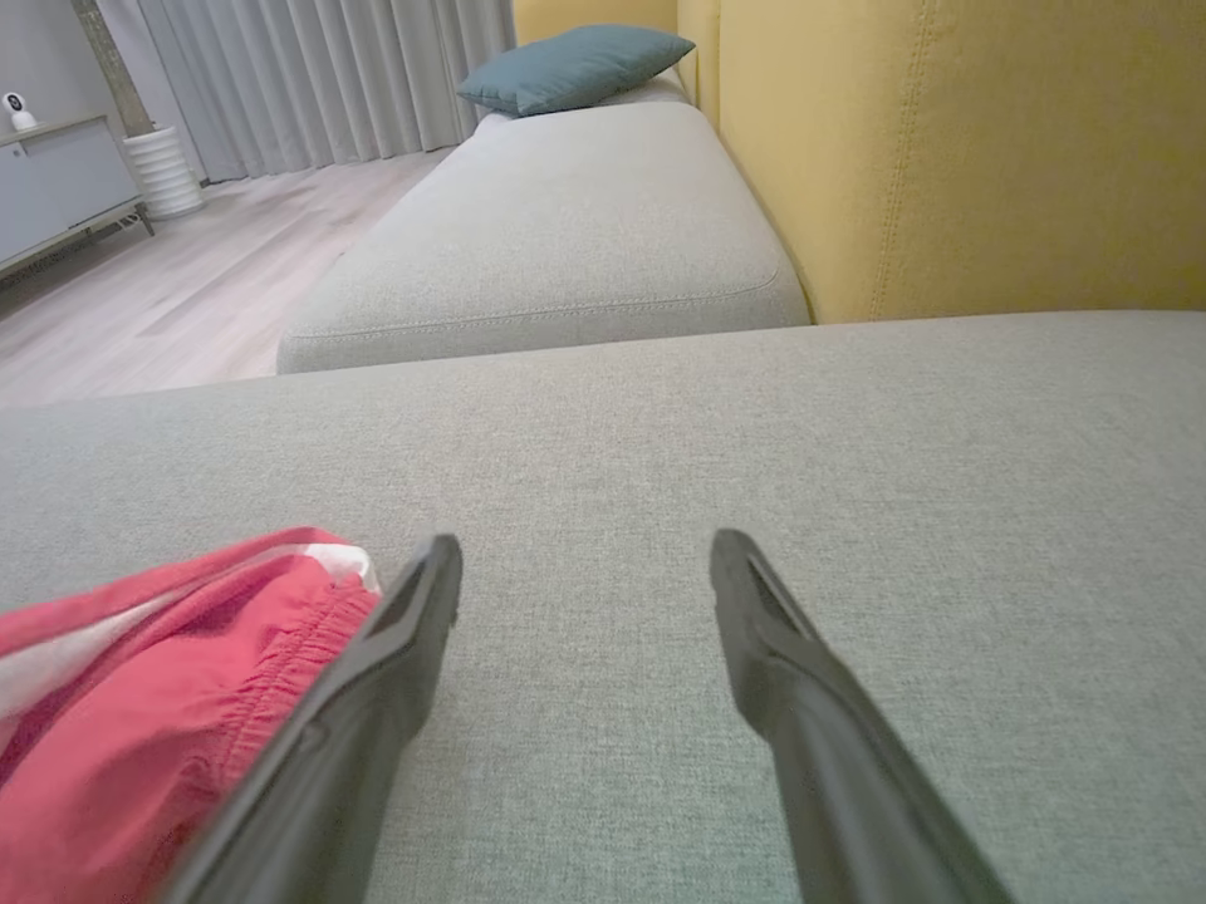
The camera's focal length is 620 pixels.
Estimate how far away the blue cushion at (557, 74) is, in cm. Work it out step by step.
Actual size ~ 52.2 cm
Edges: (474, 101), (677, 36)
Apparent size = sqrt((677 - 474)**2 + (101 - 36)**2) = 213 px
Depth = focal length * actual size / apparent size = 620 * 52.2 / 213 = 151.9 cm
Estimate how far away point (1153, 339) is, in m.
0.352
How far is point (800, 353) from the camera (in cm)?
37.4
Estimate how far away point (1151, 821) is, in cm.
15.9
